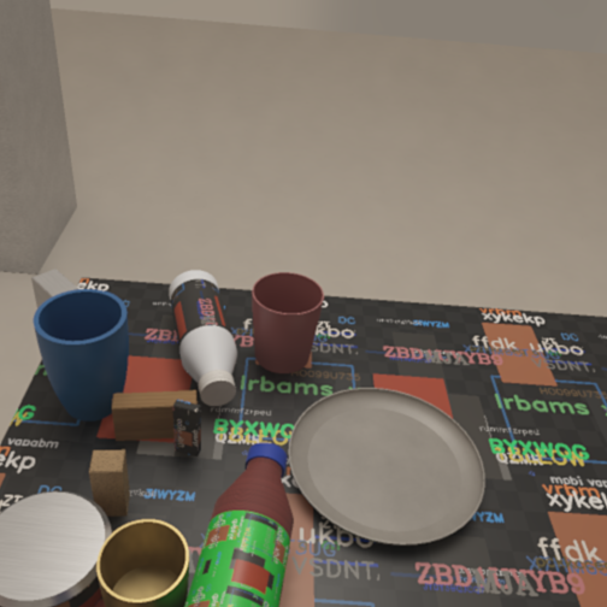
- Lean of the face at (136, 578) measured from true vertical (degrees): 90
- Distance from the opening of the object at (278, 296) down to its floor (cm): 7.3
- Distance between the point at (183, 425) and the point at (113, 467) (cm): 7.3
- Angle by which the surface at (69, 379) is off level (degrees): 85
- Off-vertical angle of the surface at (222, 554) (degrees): 66
